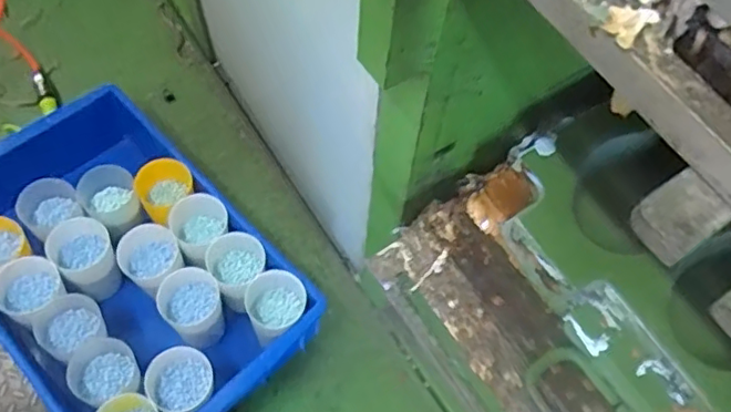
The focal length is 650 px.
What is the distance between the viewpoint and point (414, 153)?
469 millimetres

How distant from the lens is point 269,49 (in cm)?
106.6

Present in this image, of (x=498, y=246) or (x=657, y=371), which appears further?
(x=498, y=246)

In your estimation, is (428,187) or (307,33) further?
(307,33)

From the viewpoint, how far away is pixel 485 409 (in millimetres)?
453

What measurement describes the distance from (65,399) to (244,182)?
0.35m

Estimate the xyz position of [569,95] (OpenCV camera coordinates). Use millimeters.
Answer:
(177, -96, 560)

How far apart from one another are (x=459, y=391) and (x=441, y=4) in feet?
0.88

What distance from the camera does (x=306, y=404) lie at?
741mm

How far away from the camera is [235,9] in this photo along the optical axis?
3.286 ft

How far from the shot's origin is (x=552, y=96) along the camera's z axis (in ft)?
1.76

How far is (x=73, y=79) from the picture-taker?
1.01 metres

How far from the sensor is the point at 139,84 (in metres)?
1.01

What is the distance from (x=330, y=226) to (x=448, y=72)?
46.8 centimetres

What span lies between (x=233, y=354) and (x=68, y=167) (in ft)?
1.12

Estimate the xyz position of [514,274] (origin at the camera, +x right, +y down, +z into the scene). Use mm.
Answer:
(115, 53, 500)

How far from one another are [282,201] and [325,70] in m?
0.30

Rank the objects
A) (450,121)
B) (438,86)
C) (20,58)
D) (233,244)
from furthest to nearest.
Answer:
(20,58) > (233,244) > (450,121) > (438,86)

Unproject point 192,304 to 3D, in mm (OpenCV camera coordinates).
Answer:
(-189, 107, 704)

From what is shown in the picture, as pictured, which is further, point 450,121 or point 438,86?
point 450,121

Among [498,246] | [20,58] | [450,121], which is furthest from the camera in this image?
[20,58]

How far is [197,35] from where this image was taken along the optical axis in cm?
101.5

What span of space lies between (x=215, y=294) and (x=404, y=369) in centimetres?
23.7
